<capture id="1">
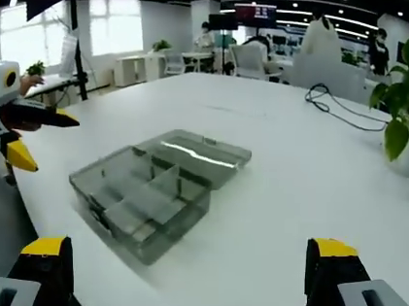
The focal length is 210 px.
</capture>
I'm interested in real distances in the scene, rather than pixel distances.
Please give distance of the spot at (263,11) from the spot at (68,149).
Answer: 2.867 m
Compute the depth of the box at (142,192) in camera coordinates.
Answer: 0.218 m
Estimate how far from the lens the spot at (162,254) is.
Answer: 0.200 m
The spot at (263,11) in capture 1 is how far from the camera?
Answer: 2.232 m
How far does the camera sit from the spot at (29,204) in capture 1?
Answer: 0.239 m
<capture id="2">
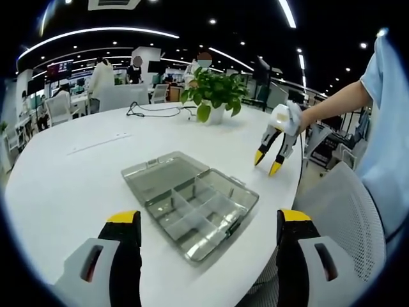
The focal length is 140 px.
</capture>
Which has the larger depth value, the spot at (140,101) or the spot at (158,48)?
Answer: the spot at (158,48)
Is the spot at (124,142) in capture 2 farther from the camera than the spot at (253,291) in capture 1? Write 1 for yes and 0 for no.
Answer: 1
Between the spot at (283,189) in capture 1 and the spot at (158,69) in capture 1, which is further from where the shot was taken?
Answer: the spot at (158,69) in capture 1
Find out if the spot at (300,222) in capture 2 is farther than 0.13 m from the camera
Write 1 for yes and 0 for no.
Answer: 0
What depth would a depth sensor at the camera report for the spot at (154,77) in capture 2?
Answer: 3.133 m
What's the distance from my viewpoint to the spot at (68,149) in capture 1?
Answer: 0.402 m
